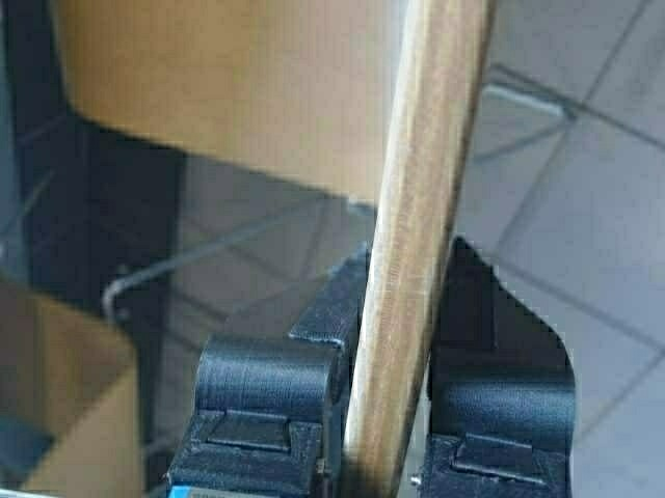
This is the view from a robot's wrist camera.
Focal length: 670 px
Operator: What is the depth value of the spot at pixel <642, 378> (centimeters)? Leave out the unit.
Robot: 102.6
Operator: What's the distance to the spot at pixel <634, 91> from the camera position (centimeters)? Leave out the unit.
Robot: 80.1
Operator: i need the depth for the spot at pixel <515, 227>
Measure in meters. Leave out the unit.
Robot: 0.976
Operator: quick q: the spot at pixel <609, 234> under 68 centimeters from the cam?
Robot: no
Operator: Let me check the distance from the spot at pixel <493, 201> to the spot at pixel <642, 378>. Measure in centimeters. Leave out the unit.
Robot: 36.8
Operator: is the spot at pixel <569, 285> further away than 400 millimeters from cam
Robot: yes
